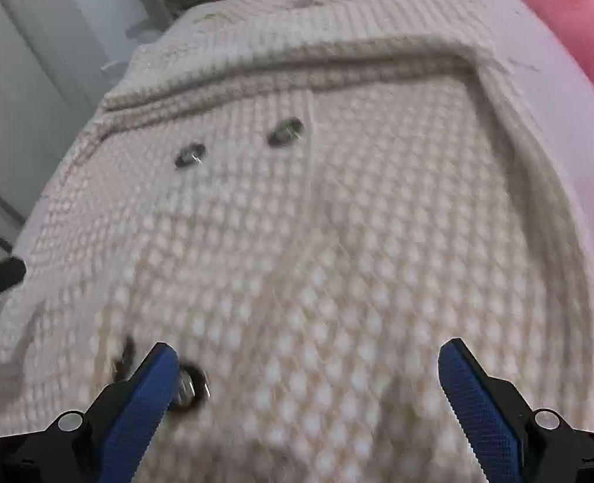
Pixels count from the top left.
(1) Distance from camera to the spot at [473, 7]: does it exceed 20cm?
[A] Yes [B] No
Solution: [A] Yes
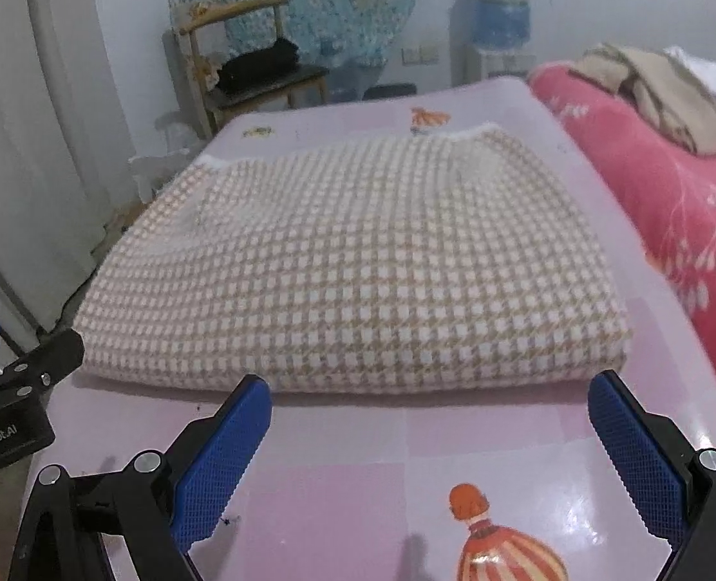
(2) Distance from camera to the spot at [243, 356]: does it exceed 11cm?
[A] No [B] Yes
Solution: [B] Yes
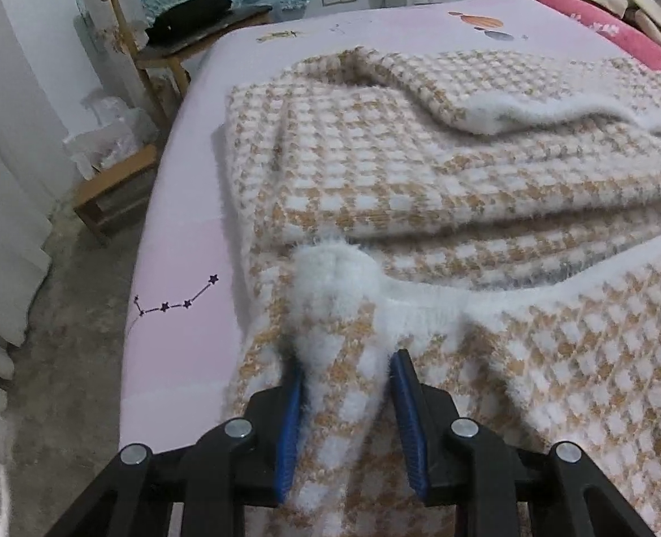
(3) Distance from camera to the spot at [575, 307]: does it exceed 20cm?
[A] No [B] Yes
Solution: [A] No
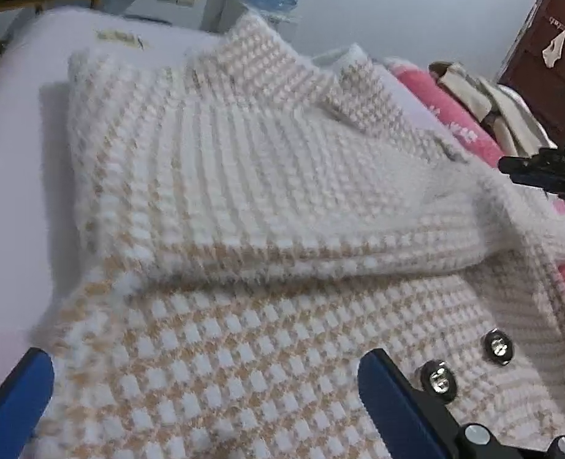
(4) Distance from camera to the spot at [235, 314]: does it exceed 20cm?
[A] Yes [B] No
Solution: [B] No
